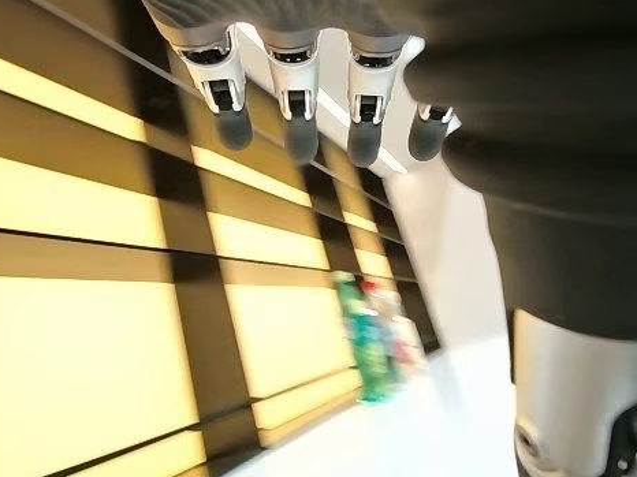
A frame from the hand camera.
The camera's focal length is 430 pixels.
pixel (365, 163) camera depth = 20.5 cm.
pixel (278, 3) camera depth = 8.7 cm.
pixel (479, 131) camera depth = 6.9 cm.
pixel (634, 194) camera depth = 6.0 cm.
pixel (561, 34) camera depth = 5.4 cm.
